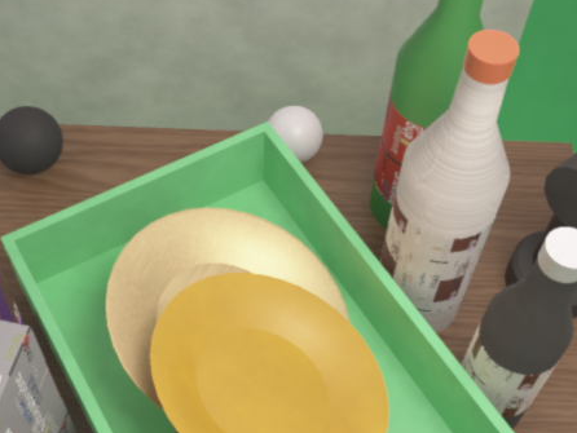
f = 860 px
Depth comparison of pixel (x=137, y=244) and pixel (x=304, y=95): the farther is pixel (x=304, y=95).
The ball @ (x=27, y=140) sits 0.792 m from the camera.
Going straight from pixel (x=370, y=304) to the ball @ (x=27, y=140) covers 0.350 m.
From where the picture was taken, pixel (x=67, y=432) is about 0.664 m away.
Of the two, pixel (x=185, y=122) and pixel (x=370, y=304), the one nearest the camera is pixel (x=370, y=304).
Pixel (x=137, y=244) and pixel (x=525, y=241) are 0.343 m apart.
